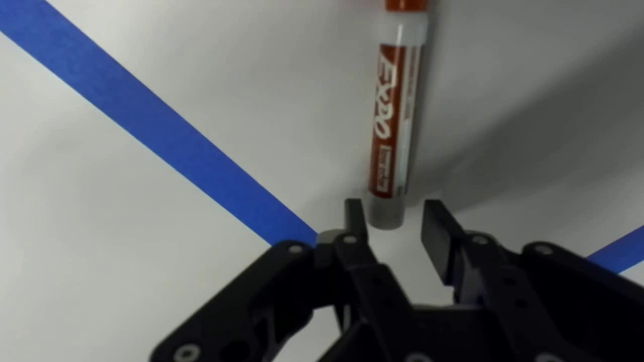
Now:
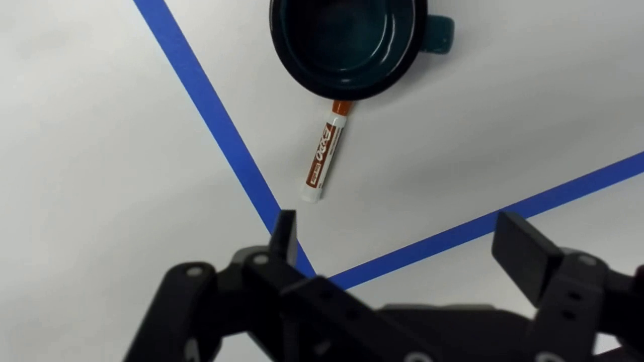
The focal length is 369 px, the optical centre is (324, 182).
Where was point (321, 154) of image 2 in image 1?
[385, 123]
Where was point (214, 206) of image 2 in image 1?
[216, 272]
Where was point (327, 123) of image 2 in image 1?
[382, 46]
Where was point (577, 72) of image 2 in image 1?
out of view
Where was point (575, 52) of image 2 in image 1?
out of view
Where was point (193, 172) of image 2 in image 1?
[155, 227]
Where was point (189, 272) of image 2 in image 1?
on the gripper
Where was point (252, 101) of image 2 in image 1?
[197, 55]
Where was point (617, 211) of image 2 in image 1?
out of view
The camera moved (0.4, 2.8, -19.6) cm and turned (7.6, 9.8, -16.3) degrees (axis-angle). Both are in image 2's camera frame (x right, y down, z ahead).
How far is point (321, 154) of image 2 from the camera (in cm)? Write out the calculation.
Same point in image 1: (385, 123)
Lens distortion: small
With the camera's turn undone = (385, 123) rotated by (-7.6, -9.8, 16.3) degrees = (329, 183)
Disparity in y = 183 − 154 = 29 px
Pixels from centre = 183 − 182 = 1 px
Depth = (focal length × move down − pixels from centre × move ahead) / disparity = (369 × 2.8 − 1 × (-19.6)) / 29 = (1033.2 − (-19.6)) / 29 = 1052.8 / 29 = 36.3 cm
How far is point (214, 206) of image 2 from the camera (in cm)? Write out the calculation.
Same point in image 1: (216, 272)
Lens distortion: small
With the camera's turn undone = (216, 272) rotated by (-7.6, -9.8, 16.3) degrees = (106, 286)
Disparity in x = 106 − 214 = -108 px
Pixels from centre = 106 − 324 = -218 px
Depth = (focal length × move right − pixels from centre × move ahead) / disparity = (369 × 0.4 − (-218) × (-19.6)) / (-108) = (147.6 − 4272.8) / (-108) = -4125.2 / (-108) = 38.2 cm
